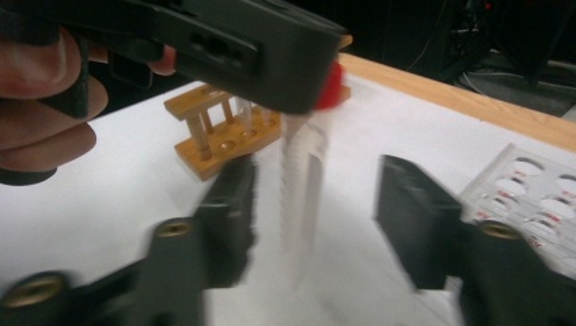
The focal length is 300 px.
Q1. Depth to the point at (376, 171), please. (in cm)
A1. 30.2 centimeters

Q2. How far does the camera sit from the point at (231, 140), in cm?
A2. 34.7 centimeters

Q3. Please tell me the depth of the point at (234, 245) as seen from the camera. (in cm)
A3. 7.3 centimeters

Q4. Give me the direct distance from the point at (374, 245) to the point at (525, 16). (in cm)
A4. 180.1 centimeters

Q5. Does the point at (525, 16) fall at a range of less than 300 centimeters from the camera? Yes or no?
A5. yes

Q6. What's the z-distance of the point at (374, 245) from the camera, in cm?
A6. 23.9 centimeters

